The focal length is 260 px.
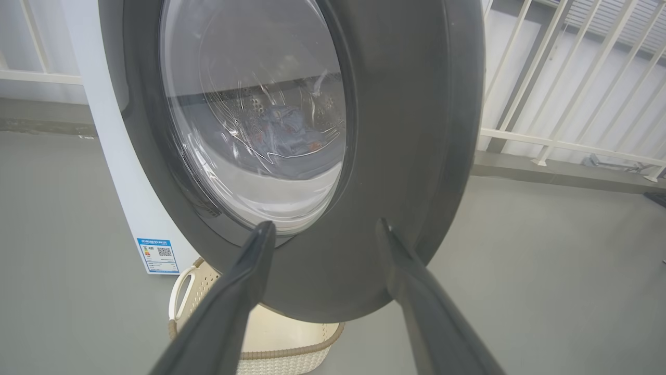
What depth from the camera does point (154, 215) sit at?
1.626 feet

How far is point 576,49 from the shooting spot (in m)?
1.158

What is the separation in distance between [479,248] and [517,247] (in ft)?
0.522

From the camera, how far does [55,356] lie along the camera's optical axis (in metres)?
0.432

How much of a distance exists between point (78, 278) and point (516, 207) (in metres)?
1.543

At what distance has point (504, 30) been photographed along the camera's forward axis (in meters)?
1.211

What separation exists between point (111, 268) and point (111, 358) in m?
0.233

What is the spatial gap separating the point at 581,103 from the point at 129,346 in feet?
6.515

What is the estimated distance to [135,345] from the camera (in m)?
0.474

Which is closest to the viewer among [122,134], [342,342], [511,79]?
[122,134]

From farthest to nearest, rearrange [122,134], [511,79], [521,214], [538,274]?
1. [511,79]
2. [521,214]
3. [538,274]
4. [122,134]

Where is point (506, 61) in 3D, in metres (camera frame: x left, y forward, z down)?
(-0.911, 1.295, -0.618)

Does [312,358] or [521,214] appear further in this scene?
[521,214]

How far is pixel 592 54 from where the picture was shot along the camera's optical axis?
115.8cm

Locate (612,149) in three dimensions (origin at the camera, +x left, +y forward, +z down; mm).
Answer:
(-1576, 1350, -176)

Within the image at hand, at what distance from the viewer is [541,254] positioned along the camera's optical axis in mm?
862

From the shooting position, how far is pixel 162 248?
54.6 cm

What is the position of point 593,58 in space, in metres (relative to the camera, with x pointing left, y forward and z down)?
(-1.277, 1.164, -0.593)

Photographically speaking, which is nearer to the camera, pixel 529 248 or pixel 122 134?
pixel 122 134

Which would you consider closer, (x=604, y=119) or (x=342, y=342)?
(x=342, y=342)

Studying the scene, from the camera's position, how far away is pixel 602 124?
50.54 inches

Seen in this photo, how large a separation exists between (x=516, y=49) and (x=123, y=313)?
183.7cm

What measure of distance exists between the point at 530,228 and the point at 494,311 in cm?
53.7
